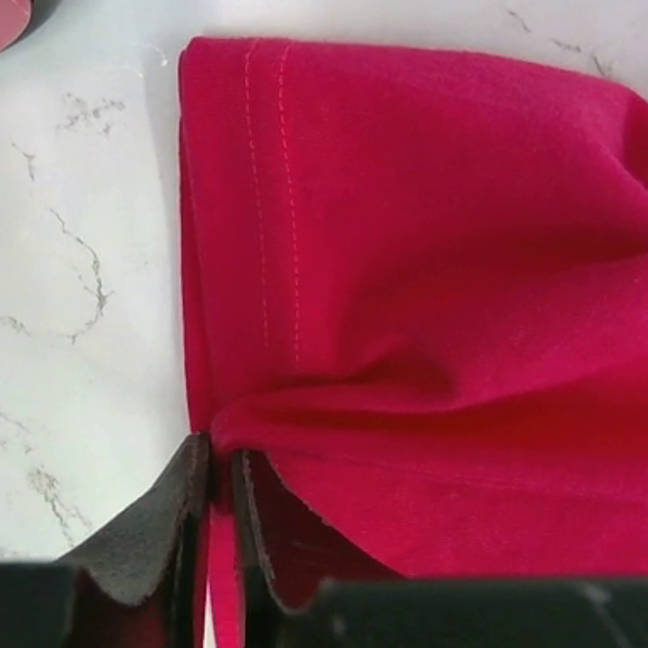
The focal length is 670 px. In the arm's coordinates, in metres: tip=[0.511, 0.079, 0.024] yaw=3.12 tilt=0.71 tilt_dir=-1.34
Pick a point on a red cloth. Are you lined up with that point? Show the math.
Red cloth: at (472, 273)
Spot straight below the gripper: (220, 447)
Offset right in the image ~ 0.052 m
Offset up in the image ~ 0.039 m
Image right, in the arm's axes = (cos(yaw), sin(yaw)) = (cos(3.12), sin(3.12)) = (-1.000, 0.022)
Image up, in the arm's axes = (-sin(yaw), cos(yaw)) = (-0.022, -1.000)
Move = offset right * image right + offset up * image up = 0.052 * (-1.000, 0.022) + 0.039 * (-0.022, -1.000) = (-0.053, -0.038) m
Target = tip + move = (0.511, 0.079) + (-0.053, -0.038) = (0.458, 0.041) m
Distance to move = sqrt((-0.053)**2 + (-0.038)**2) = 0.065 m
Lined up (within 0.02 m)? 0.065 >= 0.02, so no
